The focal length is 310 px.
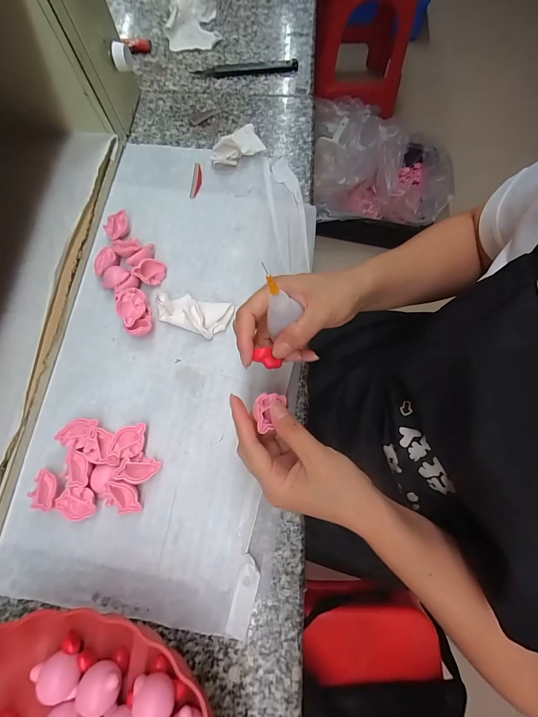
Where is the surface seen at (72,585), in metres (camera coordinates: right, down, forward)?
(-0.168, 0.195, 0.262)

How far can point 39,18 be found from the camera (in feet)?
0.944

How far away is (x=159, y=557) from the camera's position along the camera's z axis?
26.7 centimetres

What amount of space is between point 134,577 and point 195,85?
2.045ft

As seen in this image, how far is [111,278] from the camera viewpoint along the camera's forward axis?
1.100ft

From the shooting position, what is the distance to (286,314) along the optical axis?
8.77 inches

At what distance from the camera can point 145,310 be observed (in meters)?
0.319

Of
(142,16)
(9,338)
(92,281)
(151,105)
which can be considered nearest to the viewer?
(9,338)

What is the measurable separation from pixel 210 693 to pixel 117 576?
11.5cm

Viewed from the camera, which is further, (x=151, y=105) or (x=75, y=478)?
(x=151, y=105)

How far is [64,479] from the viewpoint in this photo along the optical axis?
279 millimetres

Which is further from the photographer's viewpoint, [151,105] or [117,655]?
[151,105]

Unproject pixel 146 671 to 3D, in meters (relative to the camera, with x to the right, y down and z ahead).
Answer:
(-0.093, 0.239, 0.233)

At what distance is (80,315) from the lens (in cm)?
33.7

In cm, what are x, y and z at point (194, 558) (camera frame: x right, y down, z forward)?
(-6.5, 17.3, 26.5)

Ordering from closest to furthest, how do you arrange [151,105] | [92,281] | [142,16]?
[92,281] < [151,105] < [142,16]

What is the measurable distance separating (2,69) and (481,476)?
606 mm

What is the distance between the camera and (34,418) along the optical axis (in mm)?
299

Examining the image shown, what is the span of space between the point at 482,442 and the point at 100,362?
0.343 m

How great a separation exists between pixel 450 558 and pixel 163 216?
44.0 centimetres

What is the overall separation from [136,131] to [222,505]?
1.606 feet

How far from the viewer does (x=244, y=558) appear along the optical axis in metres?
0.264

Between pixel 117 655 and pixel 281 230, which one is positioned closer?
pixel 117 655
